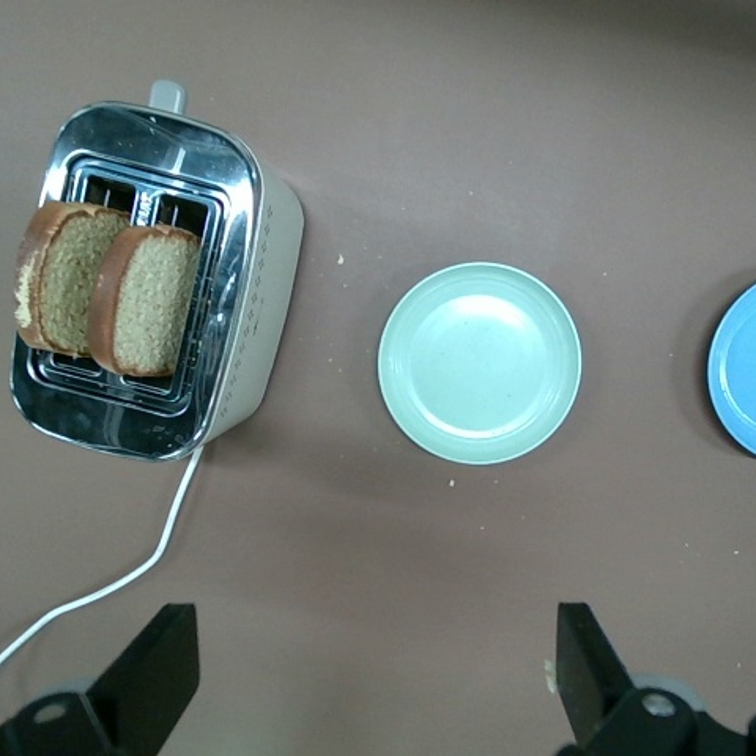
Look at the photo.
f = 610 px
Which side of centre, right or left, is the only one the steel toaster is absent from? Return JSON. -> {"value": "right"}
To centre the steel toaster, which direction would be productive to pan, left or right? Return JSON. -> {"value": "left"}
